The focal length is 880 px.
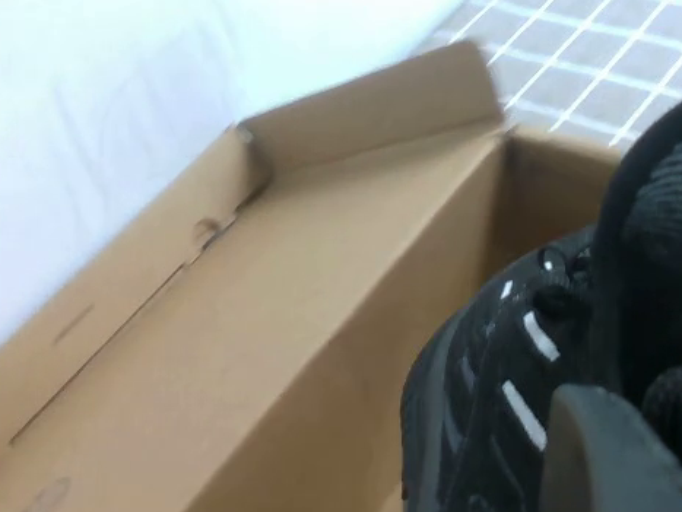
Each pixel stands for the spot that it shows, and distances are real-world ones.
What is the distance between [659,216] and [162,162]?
0.41 meters

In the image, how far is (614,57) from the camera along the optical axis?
0.63 m

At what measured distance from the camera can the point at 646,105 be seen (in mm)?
589

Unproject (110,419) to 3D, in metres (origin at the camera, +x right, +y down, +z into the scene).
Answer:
(-0.103, 0.073, 0.391)

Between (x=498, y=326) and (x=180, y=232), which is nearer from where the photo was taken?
(x=498, y=326)

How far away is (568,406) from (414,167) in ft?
1.04

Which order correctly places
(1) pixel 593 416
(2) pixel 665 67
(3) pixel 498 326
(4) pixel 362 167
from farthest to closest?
1. (2) pixel 665 67
2. (4) pixel 362 167
3. (3) pixel 498 326
4. (1) pixel 593 416

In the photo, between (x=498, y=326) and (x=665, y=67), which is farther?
(x=665, y=67)

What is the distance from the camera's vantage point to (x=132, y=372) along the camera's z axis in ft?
1.39

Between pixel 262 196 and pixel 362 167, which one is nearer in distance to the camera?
pixel 362 167

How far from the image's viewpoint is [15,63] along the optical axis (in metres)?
0.42

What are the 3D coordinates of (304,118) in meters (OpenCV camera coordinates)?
(-0.021, -0.077, 0.498)

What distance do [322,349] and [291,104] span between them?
0.679 feet

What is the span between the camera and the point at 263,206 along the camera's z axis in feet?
1.70

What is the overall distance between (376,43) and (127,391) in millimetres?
327

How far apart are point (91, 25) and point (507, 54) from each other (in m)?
0.33

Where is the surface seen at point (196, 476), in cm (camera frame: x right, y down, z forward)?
(-5.0, 7.7, 30.6)

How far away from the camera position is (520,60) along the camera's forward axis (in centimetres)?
64.8

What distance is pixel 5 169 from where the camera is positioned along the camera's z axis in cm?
43.2

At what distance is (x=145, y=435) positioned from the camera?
14.04 inches

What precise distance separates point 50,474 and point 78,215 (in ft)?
0.50

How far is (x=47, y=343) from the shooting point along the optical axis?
18.27 inches

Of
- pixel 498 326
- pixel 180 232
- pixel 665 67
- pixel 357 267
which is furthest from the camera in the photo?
pixel 665 67
